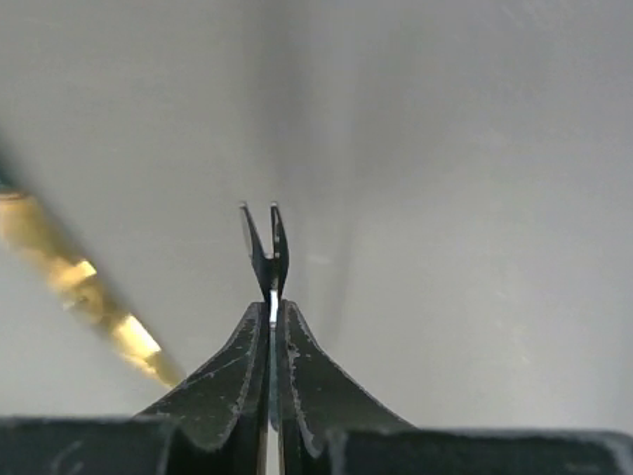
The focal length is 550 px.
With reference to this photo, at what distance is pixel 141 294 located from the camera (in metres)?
0.196

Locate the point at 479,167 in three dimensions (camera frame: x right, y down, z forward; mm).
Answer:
(46, -20, 158)

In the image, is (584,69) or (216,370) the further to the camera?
(584,69)

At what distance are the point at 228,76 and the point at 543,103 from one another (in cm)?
8.3

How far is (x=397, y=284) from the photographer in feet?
0.615

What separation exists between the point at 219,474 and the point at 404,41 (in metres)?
0.117

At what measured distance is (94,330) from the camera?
0.690 ft

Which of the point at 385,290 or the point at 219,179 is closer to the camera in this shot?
the point at 219,179

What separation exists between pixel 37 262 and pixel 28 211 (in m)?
0.022

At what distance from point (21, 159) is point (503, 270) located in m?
0.156

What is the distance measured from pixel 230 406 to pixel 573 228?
13.1cm

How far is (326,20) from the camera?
134 mm

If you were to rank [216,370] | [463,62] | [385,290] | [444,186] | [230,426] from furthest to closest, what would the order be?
[385,290] → [444,186] → [463,62] → [216,370] → [230,426]

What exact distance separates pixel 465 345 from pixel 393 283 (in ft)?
0.137

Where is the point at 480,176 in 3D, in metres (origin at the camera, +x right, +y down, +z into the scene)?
(0.047, -0.017, 0.160)

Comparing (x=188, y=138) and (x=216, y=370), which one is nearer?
(x=216, y=370)

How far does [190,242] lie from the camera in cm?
18.0

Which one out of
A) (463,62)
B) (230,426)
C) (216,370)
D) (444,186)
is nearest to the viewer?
(230,426)

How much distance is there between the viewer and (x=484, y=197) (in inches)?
6.46

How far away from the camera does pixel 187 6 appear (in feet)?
0.435

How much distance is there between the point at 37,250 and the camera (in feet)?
0.607

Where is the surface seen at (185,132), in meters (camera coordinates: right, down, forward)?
(-0.037, -0.030, 0.155)

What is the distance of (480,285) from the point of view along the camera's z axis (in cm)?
18.6
